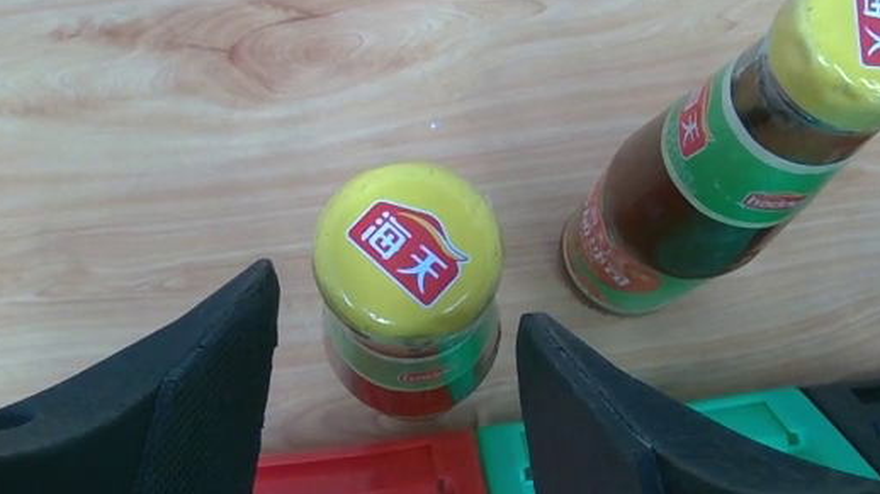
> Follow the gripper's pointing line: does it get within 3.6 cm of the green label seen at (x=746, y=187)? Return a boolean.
False
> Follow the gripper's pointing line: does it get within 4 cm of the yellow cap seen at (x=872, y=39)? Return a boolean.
False
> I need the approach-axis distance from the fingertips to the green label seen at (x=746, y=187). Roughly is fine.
The approach-axis offset between the TCP and the green label seen at (x=746, y=187) is 4 cm.
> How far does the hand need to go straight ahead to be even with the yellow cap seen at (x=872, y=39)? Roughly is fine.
Looking down the gripper's axis, the fingertips are behind the yellow cap seen at (x=872, y=39) by 3 cm.
